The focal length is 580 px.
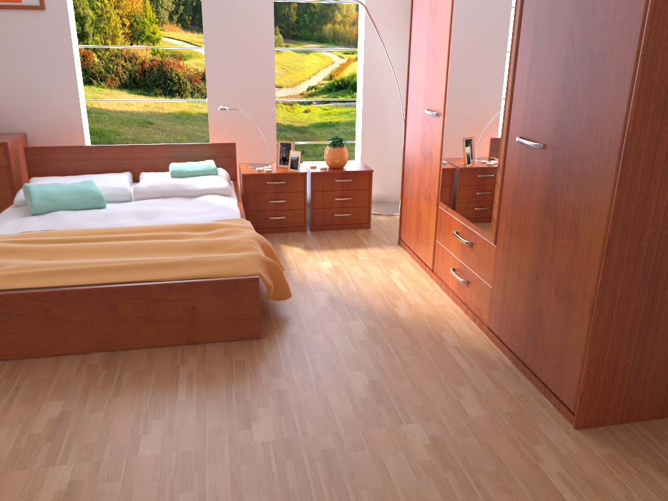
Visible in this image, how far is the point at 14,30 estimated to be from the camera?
392 centimetres

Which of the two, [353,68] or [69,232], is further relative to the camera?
[353,68]

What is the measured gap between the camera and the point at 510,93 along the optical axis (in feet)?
7.58

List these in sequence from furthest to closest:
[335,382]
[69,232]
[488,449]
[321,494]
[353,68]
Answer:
1. [353,68]
2. [69,232]
3. [335,382]
4. [488,449]
5. [321,494]

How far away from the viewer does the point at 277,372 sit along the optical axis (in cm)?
232

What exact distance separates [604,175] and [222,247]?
1672 mm

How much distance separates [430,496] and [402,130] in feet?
11.4

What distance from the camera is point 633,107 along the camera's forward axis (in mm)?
1635

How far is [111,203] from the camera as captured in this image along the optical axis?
3609 mm

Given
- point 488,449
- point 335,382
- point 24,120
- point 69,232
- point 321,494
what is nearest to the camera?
point 321,494

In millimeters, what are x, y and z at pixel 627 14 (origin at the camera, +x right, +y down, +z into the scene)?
(833, -670, 1644)

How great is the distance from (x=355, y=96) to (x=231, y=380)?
4.68 m

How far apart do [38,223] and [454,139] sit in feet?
7.37

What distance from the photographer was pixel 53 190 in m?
3.35

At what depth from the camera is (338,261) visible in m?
3.52

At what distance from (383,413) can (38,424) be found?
1195mm

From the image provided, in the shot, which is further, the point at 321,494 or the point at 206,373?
the point at 206,373

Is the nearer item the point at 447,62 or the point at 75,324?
the point at 75,324

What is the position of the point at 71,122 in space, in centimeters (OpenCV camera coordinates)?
(-190, -92, 418)

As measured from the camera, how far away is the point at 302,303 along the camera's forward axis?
2.95m

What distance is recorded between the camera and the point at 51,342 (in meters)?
2.39

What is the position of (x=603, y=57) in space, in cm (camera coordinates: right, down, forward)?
(82, -58, 175)

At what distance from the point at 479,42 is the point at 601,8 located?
0.82 metres
